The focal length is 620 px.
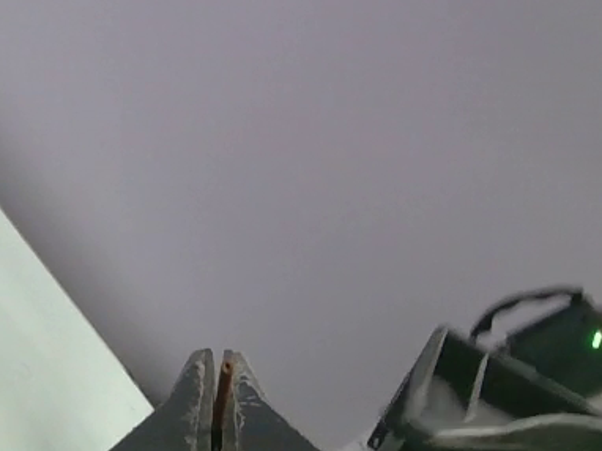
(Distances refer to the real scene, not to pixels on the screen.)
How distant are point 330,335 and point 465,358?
605mm

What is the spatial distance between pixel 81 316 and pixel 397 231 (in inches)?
17.86

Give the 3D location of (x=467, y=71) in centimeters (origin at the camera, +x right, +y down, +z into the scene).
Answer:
(20.0, -18.6, 80.5)

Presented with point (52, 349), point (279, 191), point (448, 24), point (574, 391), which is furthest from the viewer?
point (279, 191)

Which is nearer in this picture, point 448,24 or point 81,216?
point 448,24

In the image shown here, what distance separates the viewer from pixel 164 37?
810 mm

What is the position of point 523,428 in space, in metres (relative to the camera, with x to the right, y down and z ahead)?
(0.095, 0.087, 0.268)

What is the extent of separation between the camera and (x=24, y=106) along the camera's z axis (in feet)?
2.75

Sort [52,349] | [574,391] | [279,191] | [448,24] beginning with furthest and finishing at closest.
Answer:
[279,191] > [448,24] > [52,349] > [574,391]

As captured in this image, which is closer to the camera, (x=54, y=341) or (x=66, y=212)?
(x=54, y=341)

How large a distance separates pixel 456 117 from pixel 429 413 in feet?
2.06

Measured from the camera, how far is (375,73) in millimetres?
810

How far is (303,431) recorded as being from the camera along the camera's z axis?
928 mm

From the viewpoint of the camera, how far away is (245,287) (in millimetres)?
884

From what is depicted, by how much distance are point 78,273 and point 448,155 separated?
0.55m

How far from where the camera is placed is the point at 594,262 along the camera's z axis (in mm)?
854

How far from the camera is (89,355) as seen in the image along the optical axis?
0.79 m

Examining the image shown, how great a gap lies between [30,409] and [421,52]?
629 millimetres

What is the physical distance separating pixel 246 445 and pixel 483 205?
31.36 inches

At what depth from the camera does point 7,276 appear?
73.2cm

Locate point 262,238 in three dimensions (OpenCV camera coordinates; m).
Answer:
(-0.056, 0.020, 0.867)

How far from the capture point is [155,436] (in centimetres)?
8.7

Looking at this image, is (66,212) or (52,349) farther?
(66,212)
